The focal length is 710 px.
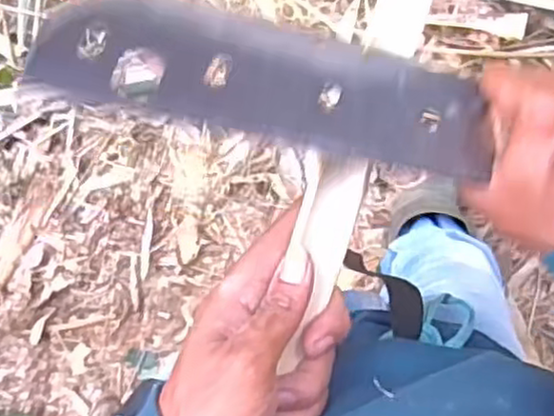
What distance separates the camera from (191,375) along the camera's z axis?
1.045ft

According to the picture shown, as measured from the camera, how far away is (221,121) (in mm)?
311

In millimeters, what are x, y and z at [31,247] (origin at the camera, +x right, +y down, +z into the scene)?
(-445, 67, 1385)

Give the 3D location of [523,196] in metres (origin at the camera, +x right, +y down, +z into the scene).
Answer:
(0.118, -0.005, 0.328)

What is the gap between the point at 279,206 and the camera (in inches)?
52.50

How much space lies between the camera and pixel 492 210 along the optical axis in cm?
34.1

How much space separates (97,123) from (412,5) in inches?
45.04

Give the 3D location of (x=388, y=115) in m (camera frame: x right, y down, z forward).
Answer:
(0.054, -0.045, 0.336)

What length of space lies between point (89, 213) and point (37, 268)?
0.432 feet

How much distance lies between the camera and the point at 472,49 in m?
1.441

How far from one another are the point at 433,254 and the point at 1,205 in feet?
3.022

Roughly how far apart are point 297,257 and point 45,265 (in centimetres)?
111.9

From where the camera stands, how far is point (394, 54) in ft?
1.178

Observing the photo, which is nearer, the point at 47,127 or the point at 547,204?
the point at 547,204

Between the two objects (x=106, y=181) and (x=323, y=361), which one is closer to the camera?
(x=323, y=361)

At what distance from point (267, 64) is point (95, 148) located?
1.135 meters

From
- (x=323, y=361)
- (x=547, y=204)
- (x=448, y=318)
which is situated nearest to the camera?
(x=547, y=204)

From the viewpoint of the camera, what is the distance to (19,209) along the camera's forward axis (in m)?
1.420

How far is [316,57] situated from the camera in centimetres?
34.0

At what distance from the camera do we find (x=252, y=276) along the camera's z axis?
0.343m

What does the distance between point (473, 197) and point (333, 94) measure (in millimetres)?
87

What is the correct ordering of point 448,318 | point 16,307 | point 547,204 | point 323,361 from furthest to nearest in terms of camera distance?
point 16,307 > point 448,318 > point 323,361 > point 547,204

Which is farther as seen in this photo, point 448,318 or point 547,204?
point 448,318
